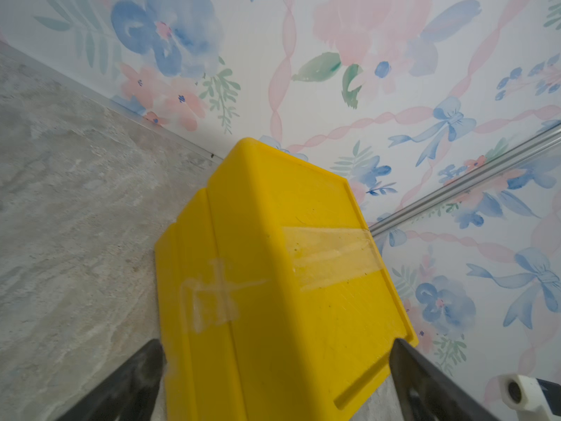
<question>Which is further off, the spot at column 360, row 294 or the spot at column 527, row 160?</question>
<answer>the spot at column 527, row 160</answer>
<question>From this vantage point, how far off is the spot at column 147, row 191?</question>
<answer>about 0.364 metres</answer>
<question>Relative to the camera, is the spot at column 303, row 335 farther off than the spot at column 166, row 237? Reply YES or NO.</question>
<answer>NO</answer>
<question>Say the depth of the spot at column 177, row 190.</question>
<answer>about 0.401 metres</answer>
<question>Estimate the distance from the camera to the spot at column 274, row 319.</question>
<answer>about 0.164 metres</answer>
